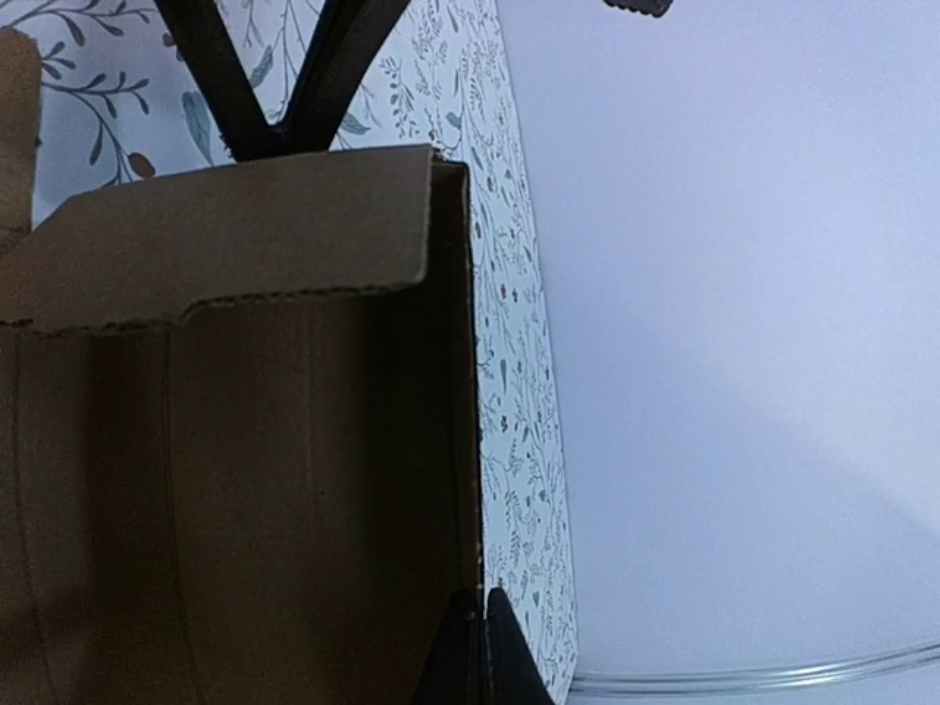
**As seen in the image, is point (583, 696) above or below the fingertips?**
Below.

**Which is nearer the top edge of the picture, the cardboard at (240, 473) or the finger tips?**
The cardboard at (240, 473).

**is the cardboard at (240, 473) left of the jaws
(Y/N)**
Y.

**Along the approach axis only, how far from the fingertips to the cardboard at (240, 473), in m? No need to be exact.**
0.04 m.

